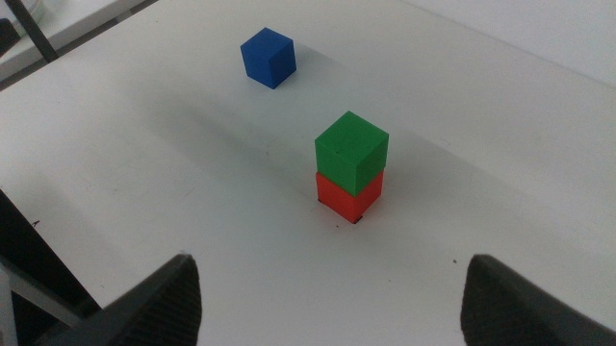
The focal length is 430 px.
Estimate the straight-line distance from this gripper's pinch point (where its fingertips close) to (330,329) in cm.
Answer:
31.1

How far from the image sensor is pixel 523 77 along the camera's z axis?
1.896 feet

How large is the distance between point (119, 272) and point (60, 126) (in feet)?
0.83

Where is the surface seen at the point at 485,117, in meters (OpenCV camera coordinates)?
(0.220, -0.068, 0.542)

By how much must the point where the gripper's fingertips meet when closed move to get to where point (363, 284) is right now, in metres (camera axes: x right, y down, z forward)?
(0.048, 0.079, 0.311)

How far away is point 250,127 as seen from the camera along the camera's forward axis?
561mm

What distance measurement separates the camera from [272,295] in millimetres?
430

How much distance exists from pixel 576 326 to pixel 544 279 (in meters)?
0.39

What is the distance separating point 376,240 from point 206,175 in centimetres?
21.6

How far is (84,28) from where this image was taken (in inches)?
29.37

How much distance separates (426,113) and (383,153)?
0.551ft

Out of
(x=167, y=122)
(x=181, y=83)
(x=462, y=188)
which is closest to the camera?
(x=462, y=188)

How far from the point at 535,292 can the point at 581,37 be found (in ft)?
1.83

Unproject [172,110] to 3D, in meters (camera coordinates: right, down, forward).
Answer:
(-0.183, -0.084, 0.590)

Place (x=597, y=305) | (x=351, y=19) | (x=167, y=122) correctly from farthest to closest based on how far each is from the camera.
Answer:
(x=351, y=19), (x=167, y=122), (x=597, y=305)

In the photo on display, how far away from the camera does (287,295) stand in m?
0.43

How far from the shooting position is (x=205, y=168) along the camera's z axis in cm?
52.8

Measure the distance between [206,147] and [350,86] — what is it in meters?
0.21

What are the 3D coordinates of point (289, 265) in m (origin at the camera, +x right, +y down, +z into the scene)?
(-0.020, 0.096, 0.447)

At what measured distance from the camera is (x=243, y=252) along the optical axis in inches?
18.09

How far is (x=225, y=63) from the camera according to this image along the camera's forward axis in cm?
63.5

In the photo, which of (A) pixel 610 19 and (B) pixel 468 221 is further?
(A) pixel 610 19

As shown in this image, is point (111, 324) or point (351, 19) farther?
point (351, 19)

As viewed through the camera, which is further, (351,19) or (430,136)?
(351,19)

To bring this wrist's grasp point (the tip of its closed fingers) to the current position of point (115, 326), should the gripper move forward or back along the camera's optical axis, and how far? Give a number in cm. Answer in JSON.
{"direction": "back", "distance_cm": 3.9}

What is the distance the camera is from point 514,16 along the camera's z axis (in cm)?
58.2

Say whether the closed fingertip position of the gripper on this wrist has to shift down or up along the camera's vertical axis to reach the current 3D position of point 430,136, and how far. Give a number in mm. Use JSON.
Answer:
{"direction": "up", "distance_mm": 75}
